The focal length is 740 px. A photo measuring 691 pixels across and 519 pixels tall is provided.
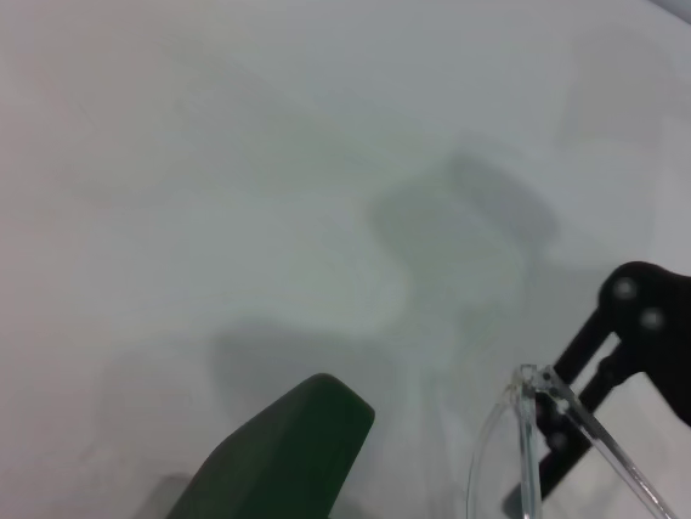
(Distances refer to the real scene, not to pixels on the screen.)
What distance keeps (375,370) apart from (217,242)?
81 mm

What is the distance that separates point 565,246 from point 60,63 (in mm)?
249

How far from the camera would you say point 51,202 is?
0.924 ft

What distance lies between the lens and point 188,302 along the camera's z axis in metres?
0.270

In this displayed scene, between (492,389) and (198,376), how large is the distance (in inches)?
4.44

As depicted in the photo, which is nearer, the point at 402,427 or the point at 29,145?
the point at 402,427

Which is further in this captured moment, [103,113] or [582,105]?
[582,105]

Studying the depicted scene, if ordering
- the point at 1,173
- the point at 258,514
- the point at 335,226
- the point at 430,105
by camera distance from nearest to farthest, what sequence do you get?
the point at 258,514, the point at 1,173, the point at 335,226, the point at 430,105

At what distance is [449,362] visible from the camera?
28.8cm

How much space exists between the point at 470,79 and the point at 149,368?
0.276 m

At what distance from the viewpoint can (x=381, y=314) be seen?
29.5cm

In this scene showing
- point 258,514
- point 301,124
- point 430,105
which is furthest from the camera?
point 430,105

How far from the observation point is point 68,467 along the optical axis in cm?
21.8

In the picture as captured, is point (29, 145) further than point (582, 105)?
No

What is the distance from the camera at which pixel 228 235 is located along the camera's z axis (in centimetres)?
29.8

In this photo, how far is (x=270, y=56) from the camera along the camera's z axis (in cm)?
39.1

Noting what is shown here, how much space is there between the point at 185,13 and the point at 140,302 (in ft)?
0.637

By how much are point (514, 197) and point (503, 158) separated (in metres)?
0.030

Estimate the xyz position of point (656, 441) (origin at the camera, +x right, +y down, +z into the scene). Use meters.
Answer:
(0.122, 0.072, 0.294)

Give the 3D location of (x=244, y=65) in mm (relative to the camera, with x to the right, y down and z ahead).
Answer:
(-51, -99, 379)

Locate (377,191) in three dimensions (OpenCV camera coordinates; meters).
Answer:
(0.015, -0.032, 0.345)

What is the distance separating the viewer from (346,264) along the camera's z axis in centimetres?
30.7

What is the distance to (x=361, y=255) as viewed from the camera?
31.3 centimetres
